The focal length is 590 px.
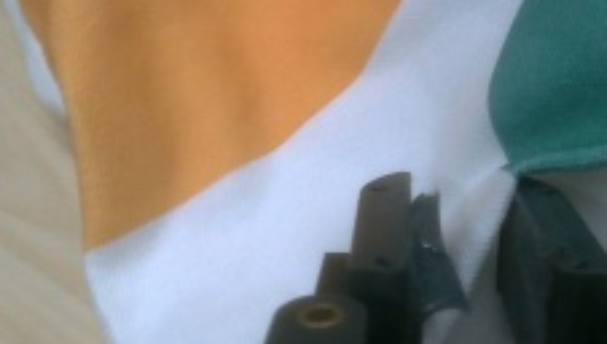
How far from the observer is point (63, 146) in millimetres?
174

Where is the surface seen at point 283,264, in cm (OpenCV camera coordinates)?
(-0.4, 1.9, 12.0)

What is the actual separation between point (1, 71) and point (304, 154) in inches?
4.37

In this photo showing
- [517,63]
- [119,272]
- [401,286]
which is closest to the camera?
[401,286]

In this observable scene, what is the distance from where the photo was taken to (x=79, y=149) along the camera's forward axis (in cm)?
14.8

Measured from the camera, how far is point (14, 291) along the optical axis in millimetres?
159

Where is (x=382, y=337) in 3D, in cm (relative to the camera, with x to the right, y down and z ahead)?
(1.0, 2.1, 7.4)

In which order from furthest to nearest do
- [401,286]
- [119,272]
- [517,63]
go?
1. [119,272]
2. [517,63]
3. [401,286]

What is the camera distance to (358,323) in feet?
0.220

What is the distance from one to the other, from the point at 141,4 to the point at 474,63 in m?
0.097

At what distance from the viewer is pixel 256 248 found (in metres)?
0.126

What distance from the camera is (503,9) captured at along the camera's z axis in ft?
0.455

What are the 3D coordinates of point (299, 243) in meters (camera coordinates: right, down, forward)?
(0.000, 0.015, 0.122)

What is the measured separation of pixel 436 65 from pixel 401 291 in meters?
0.079

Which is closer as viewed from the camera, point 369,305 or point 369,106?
point 369,305

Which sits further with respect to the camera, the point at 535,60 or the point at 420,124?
the point at 420,124

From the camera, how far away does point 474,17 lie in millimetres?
140

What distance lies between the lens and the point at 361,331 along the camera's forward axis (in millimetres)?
66

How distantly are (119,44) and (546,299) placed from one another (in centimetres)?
13.7

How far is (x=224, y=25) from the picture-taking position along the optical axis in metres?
0.168

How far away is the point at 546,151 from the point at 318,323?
0.053 m
